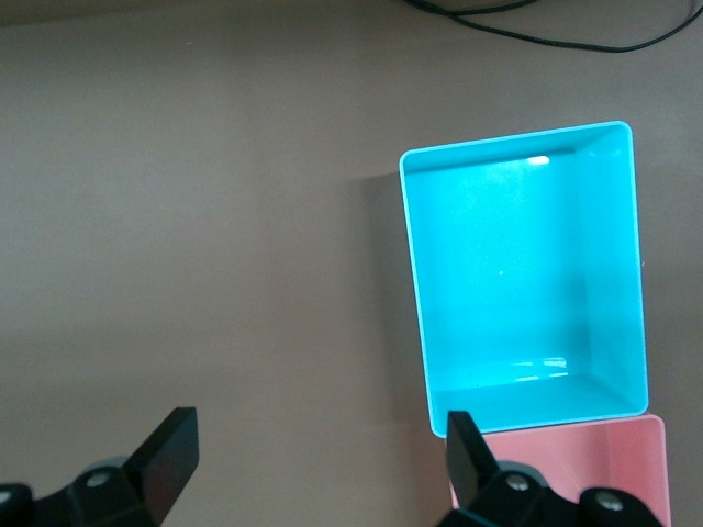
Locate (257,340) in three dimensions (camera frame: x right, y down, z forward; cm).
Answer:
(-13.0, 10.2, 57.3)

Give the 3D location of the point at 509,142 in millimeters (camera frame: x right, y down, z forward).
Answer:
(163, -130, 446)

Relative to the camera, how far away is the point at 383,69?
53.0 centimetres

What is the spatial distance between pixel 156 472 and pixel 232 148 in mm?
487

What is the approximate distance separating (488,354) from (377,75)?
1.274ft

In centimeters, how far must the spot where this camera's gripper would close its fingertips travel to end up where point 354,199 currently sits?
41.1

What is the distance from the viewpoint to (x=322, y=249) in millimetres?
557

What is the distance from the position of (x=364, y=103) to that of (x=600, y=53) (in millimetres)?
298

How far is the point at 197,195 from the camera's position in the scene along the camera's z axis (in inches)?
21.82

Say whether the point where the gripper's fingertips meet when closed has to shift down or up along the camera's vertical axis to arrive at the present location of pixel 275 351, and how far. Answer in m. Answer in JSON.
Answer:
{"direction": "down", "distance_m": 0.057}

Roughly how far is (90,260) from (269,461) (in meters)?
0.368

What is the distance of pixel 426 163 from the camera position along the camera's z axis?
1.625ft

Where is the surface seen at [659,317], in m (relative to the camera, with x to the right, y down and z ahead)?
(0.402, 0.069, 0.553)

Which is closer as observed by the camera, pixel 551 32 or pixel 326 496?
pixel 551 32

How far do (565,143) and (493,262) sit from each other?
165 millimetres

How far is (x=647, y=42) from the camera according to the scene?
20.30 inches

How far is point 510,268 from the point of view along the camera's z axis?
552 millimetres

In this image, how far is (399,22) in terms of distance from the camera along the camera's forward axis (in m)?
0.523

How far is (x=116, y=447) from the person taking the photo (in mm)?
596

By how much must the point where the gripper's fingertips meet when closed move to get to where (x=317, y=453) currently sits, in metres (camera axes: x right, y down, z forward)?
(-0.039, 0.202, 0.424)

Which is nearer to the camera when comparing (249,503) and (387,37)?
(387,37)

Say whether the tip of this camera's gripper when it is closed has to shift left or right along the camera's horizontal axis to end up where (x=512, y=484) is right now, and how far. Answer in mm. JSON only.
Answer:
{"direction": "right", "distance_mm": 49}

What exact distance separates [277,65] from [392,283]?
0.314m

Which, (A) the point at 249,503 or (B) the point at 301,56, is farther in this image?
(A) the point at 249,503

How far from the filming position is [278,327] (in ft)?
1.869
